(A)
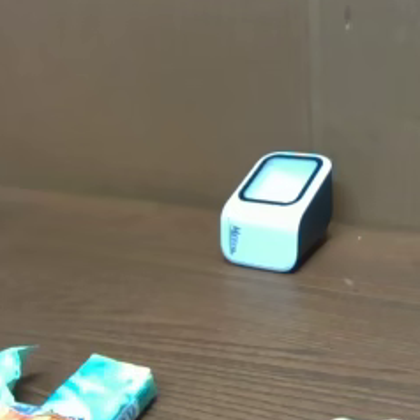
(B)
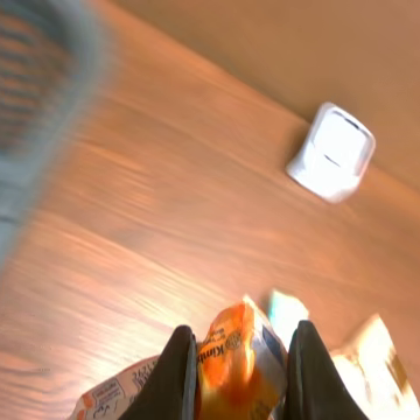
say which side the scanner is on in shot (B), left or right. right
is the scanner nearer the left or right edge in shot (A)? right
